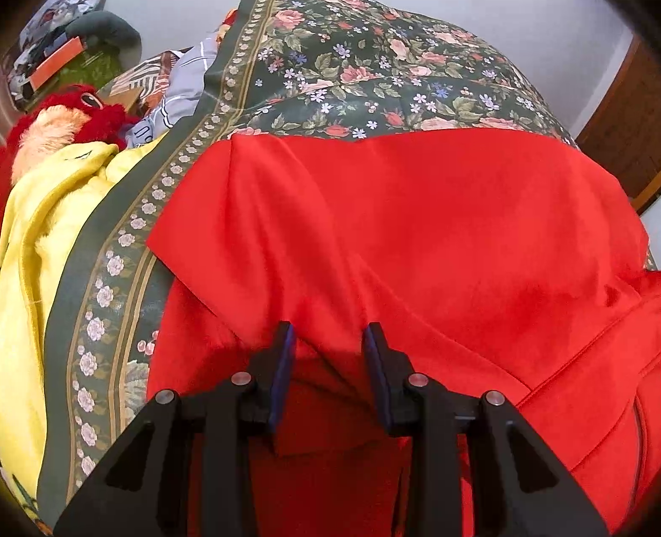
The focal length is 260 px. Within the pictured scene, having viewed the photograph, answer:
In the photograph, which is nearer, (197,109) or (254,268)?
(254,268)

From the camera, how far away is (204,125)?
0.226 meters

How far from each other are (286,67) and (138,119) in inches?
11.55

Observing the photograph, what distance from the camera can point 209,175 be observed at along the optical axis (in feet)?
0.435

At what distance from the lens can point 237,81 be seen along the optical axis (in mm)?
244

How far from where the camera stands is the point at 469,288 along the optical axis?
0.387 feet

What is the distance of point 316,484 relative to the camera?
0.079 m

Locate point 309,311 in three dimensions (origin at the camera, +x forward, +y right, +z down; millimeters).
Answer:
(111, -9, 19)

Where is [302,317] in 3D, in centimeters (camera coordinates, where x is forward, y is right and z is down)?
(11.0, -1.2, 2.1)

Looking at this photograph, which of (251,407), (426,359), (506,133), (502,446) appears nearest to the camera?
(502,446)

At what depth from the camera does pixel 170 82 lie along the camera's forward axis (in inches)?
9.38

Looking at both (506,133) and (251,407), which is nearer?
(251,407)

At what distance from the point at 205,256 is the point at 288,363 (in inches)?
2.48

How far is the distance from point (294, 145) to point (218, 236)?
84 mm

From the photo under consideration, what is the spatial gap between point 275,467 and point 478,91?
1.244ft

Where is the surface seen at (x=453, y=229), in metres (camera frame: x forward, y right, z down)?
(0.133, 0.069, -0.022)

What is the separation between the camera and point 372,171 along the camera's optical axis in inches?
6.29

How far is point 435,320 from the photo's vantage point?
0.113 metres

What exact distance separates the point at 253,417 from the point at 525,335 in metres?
0.130

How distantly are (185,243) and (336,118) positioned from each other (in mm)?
197

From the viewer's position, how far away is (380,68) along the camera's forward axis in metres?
0.304

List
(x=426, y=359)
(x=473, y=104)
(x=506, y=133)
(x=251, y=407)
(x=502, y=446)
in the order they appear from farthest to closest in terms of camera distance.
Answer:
(x=473, y=104)
(x=506, y=133)
(x=426, y=359)
(x=251, y=407)
(x=502, y=446)

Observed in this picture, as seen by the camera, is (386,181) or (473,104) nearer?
(386,181)
